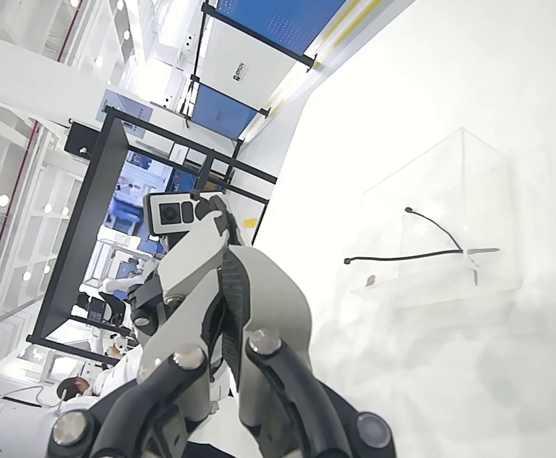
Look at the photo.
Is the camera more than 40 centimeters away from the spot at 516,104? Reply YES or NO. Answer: NO
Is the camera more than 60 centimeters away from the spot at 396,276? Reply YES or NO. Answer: NO
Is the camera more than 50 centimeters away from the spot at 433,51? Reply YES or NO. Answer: NO
